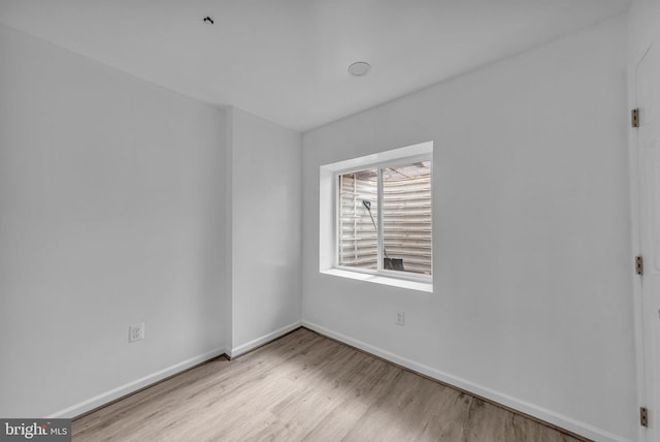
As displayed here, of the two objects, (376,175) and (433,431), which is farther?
(376,175)

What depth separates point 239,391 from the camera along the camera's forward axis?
1920 mm

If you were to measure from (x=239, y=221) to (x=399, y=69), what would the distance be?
1.92 metres

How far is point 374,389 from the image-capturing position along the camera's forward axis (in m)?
1.94

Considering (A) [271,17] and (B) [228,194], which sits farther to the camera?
(B) [228,194]

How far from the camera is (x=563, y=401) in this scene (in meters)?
1.52

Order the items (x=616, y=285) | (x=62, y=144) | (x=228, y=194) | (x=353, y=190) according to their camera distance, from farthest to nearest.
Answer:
(x=353, y=190) > (x=228, y=194) > (x=62, y=144) > (x=616, y=285)

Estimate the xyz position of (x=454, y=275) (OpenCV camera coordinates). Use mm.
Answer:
(966, 421, 1957)

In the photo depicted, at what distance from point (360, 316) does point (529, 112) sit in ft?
7.06

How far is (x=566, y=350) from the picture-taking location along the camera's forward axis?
1.51 m

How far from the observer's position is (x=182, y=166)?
2229 mm

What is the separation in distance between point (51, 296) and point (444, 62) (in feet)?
10.0

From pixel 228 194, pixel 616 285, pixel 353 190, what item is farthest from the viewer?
pixel 353 190

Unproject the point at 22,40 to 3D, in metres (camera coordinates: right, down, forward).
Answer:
(-1.85, -1.08, 1.52)

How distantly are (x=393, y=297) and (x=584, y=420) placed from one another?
4.31 ft

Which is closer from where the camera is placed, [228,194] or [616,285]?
[616,285]

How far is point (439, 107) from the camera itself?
6.71 feet

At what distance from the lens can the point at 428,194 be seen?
245 cm

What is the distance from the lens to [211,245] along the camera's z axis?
2.42 meters

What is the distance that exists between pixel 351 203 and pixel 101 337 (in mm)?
2575

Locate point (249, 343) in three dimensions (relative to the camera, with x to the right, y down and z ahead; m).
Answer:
(-0.81, 1.23, 2.53)

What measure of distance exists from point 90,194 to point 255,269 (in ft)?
4.66

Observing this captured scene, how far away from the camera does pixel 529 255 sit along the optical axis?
5.39ft
